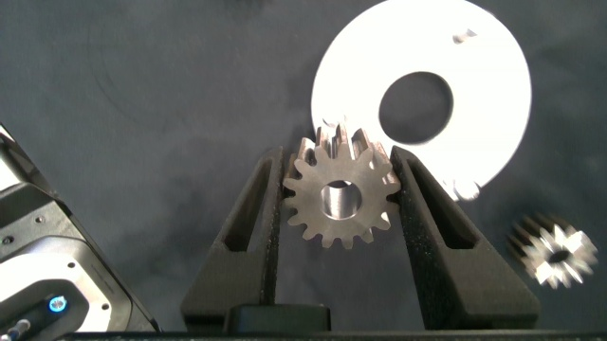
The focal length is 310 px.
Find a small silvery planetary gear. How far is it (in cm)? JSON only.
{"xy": [340, 178], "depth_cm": 10.3}
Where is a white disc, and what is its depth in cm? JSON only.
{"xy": [439, 37], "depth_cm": 19.1}
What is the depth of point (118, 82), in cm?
23.4
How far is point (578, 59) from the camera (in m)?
0.191
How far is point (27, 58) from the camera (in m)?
0.237
